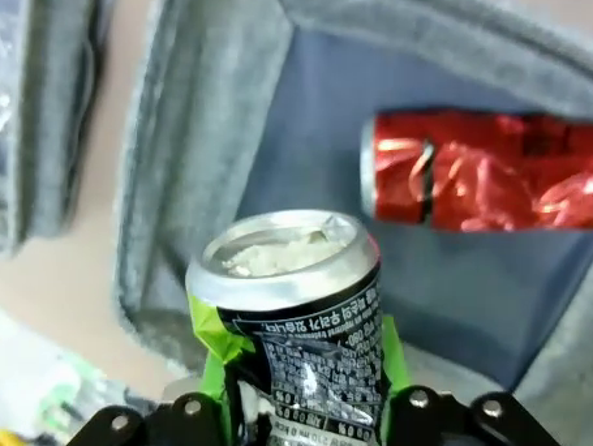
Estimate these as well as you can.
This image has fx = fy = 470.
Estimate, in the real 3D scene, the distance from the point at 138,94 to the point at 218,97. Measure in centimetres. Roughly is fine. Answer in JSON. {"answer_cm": 7}
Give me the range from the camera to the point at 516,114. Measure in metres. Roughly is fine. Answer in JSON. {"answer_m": 0.23}
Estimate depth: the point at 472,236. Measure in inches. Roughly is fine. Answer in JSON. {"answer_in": 10}
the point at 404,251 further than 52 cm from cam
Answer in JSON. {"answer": false}
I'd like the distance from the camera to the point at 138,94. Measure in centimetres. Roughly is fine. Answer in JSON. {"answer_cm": 20}
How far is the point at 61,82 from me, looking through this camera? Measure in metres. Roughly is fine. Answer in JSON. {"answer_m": 0.26}
